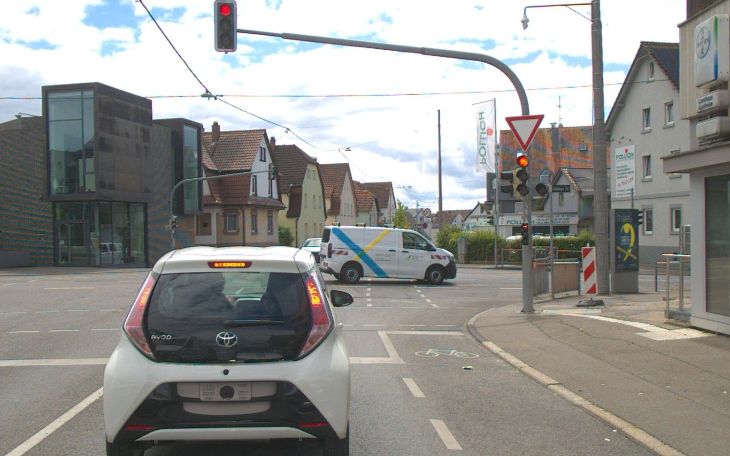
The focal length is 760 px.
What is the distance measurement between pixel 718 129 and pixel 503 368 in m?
4.40

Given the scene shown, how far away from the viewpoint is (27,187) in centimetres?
4311

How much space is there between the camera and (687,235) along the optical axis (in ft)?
42.0

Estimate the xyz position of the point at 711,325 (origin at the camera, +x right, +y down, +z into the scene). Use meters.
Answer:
(5.15, 1.39, 11.41)

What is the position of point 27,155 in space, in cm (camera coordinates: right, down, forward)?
(-1944, -400, 4314)

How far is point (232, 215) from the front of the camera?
6209cm

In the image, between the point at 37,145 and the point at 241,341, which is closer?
the point at 241,341

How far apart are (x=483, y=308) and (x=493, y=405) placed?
1085 centimetres

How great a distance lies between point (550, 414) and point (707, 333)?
5.41 meters

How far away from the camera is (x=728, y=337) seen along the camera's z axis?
35.3 ft

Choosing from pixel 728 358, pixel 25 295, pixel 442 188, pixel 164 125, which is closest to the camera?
pixel 728 358

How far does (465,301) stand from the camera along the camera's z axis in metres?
20.4

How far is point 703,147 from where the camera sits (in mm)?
10847

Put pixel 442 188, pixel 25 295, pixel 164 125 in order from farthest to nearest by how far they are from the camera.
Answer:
pixel 442 188 > pixel 164 125 > pixel 25 295

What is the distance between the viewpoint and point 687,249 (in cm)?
1277

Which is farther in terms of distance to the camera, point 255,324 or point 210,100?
point 210,100

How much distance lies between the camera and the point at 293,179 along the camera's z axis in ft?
250

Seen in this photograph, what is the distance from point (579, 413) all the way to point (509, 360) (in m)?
3.09

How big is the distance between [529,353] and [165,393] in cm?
677

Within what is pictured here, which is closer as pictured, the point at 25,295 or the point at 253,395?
the point at 253,395

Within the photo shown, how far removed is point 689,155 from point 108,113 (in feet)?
120

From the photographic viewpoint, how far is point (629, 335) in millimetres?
11481

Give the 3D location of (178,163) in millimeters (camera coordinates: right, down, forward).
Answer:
(-12678, -4182, 51229)
